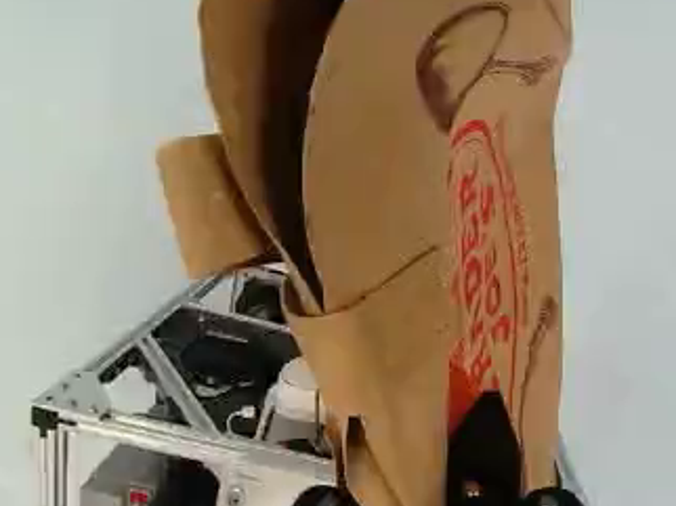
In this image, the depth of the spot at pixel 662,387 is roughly 96.0cm.
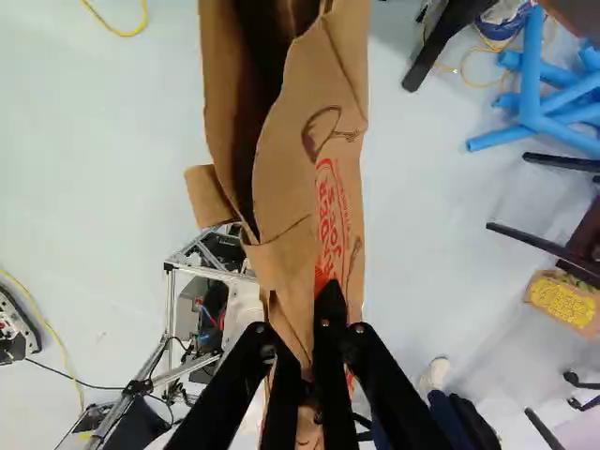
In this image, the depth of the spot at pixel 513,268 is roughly 124.9cm.
